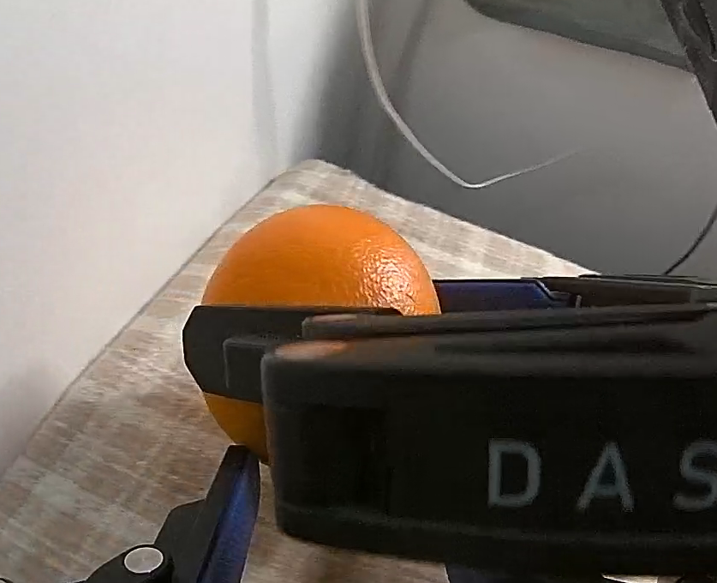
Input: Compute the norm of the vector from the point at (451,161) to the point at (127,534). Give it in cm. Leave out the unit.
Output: 39.5
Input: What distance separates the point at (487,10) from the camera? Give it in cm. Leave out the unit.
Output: 36.3
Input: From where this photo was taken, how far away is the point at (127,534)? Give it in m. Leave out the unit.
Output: 0.132
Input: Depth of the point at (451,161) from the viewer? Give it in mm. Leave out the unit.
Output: 448
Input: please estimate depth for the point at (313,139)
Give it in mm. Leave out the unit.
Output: 360
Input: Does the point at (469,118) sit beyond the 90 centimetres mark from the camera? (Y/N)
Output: N
